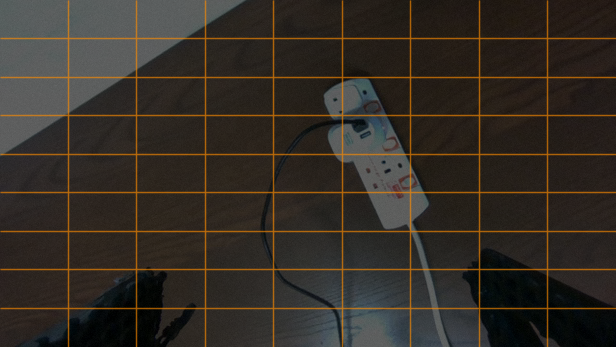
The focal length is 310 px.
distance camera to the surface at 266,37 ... 49.1 cm
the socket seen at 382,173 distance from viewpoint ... 41.0 cm
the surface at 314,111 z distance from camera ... 46.5 cm
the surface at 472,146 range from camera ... 40.4 cm
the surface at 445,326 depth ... 40.3 cm
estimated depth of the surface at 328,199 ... 45.4 cm
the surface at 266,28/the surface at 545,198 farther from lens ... The surface at 266,28
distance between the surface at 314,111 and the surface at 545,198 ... 31.8 cm
